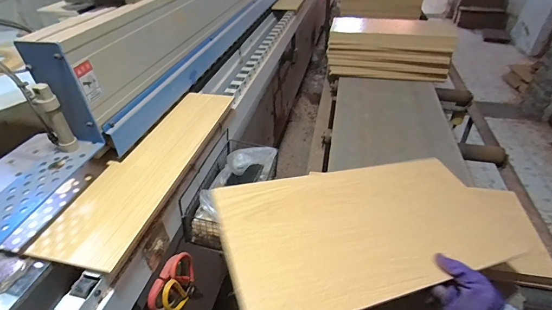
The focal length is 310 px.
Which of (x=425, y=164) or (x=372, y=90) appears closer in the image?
(x=425, y=164)

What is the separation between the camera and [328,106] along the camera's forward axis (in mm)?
1373

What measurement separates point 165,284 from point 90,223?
0.161 m

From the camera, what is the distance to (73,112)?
0.513 meters

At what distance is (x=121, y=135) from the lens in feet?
1.894

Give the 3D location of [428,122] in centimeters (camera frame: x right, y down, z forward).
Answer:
(53.3, -11.5, 110.0)

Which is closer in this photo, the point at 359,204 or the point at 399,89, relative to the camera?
the point at 359,204

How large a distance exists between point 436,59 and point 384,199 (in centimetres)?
108.6

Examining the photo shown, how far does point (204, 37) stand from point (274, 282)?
2.307ft

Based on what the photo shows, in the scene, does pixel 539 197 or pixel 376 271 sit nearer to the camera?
pixel 376 271

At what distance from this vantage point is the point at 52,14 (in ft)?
2.249

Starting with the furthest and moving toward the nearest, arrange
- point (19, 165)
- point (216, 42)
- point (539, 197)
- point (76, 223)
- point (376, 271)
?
1. point (539, 197)
2. point (216, 42)
3. point (19, 165)
4. point (76, 223)
5. point (376, 271)

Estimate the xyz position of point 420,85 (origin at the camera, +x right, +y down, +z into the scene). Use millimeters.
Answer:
(668, -322, 1455)

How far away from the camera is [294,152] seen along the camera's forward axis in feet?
6.963

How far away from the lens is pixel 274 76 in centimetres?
165.6

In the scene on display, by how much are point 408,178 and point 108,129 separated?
22.68 inches

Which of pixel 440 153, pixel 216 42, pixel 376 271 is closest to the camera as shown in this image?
pixel 376 271

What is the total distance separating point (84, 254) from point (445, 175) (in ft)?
2.200

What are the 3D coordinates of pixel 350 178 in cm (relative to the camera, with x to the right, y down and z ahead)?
(14.2, 4.4, 60.2)

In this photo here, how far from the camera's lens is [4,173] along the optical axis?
56.7 cm

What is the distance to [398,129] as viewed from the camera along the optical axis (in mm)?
1093

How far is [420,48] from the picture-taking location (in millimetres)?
1370

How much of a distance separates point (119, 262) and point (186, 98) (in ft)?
1.541
